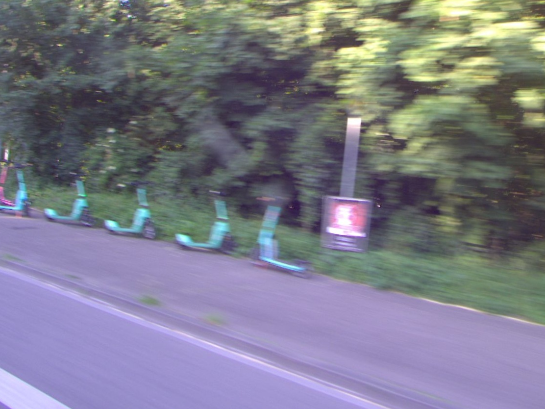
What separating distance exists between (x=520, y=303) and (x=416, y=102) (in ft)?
12.0

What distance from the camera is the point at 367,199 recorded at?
30.3 ft

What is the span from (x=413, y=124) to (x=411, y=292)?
252 centimetres

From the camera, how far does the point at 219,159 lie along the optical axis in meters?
12.9

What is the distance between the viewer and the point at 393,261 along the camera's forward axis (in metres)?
7.47

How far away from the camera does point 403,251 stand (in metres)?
8.54

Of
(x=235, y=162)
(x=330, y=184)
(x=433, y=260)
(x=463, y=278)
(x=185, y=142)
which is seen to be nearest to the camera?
(x=463, y=278)

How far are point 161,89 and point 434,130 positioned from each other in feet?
29.4

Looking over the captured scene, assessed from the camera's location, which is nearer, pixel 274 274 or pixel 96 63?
pixel 274 274

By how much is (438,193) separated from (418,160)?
70cm

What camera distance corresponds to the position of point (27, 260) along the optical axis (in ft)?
25.1

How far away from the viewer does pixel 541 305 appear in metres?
6.38

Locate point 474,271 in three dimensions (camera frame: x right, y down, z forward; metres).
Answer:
(3.37, 1.09, 7.74)

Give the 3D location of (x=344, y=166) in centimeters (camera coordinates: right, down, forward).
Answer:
(147, -73, 966)

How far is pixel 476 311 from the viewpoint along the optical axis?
654 cm

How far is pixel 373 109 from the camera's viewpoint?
7.94m

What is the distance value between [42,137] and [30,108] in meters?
1.00

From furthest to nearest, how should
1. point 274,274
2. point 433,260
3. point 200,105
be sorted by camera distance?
point 200,105, point 433,260, point 274,274

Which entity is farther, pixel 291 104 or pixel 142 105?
pixel 142 105

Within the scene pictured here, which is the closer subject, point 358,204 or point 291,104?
point 358,204

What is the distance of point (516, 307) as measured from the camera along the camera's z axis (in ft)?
20.8

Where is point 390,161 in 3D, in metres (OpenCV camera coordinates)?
(2.05, -0.72, 8.16)

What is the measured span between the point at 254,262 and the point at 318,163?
91.1 inches
